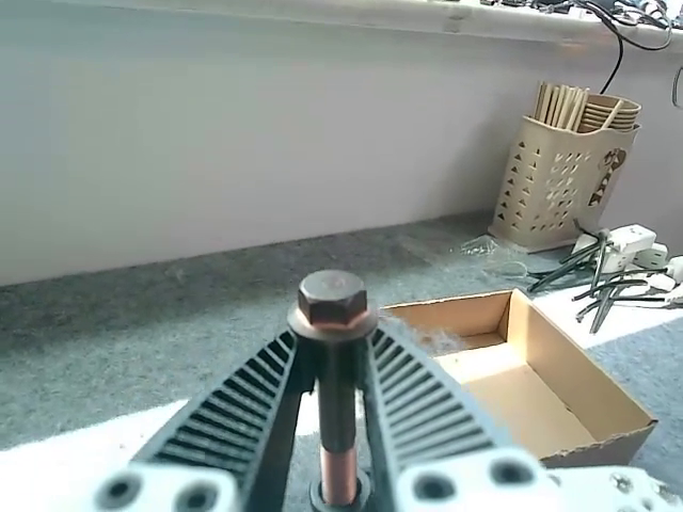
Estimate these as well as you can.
- Would the bolt at pixel (333, 296) make it through a 0.03 m-wide passage? True or false?
- true
- Guess how far the box is from the lens.
- about 0.415 m
